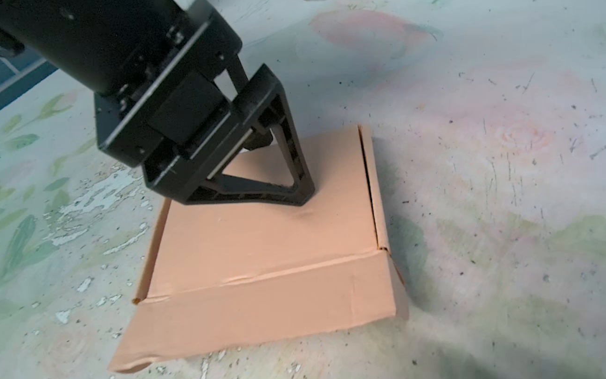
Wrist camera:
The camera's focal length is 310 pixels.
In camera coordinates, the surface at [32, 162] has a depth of 43cm.
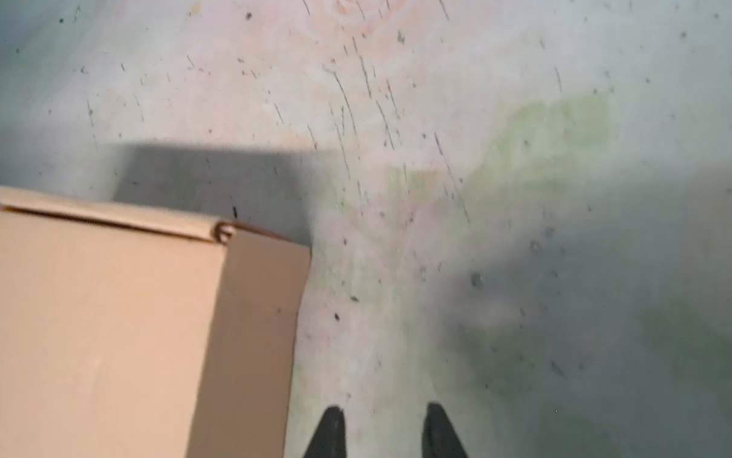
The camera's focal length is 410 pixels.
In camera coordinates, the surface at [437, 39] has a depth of 15cm.
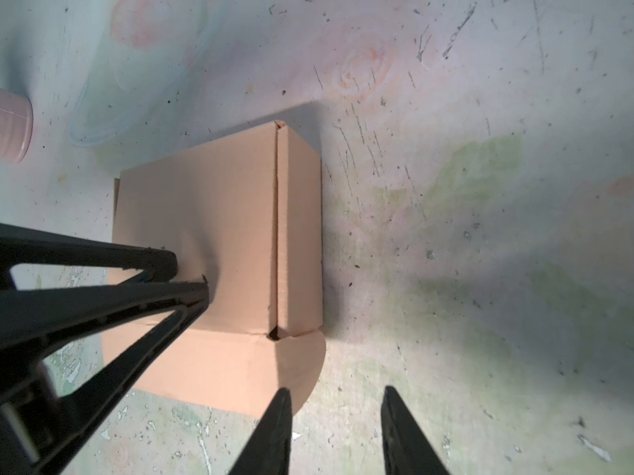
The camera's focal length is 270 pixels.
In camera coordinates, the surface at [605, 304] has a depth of 11cm.
